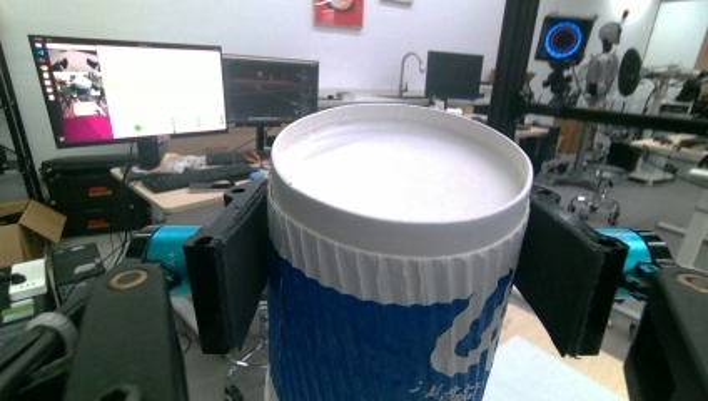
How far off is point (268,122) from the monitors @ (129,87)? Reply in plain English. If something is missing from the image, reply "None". Between the monitors @ (129,87) and point (268,122), the distance is 0.61 m.
